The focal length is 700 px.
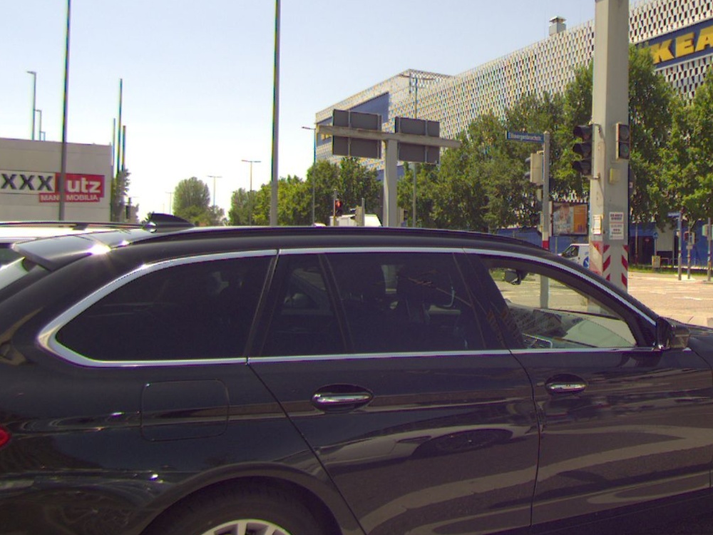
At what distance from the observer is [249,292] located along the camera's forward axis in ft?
8.17

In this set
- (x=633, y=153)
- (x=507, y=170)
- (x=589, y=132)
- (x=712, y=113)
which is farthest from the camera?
(x=507, y=170)

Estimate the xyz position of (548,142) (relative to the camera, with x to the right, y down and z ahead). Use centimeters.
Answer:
(1979, -1232, 7000)

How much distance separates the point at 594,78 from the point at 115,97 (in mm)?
40089

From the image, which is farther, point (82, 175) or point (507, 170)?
point (507, 170)

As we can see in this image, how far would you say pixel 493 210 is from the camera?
237 feet

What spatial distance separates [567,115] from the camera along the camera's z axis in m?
63.7

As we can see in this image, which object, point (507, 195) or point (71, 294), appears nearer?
point (71, 294)

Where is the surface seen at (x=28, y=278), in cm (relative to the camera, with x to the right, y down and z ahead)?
(-98, 3, 227)

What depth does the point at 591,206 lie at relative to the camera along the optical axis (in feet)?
36.2

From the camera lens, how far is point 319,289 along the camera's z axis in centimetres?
257

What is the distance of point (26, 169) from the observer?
34623mm

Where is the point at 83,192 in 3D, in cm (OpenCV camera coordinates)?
(-1298, -348, 3536)

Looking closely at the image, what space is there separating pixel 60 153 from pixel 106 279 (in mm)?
35541

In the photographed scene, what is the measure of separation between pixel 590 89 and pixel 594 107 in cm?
33

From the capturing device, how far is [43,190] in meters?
34.9

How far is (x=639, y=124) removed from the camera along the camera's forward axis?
56.6m

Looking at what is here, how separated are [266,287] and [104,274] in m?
0.51

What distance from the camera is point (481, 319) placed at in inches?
162

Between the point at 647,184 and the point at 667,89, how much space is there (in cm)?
1538

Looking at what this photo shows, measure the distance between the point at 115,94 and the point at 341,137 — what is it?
23.6 metres

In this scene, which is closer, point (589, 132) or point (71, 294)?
point (71, 294)

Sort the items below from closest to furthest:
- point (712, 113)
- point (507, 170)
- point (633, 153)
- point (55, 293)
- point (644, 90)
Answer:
point (55, 293) → point (712, 113) → point (633, 153) → point (644, 90) → point (507, 170)
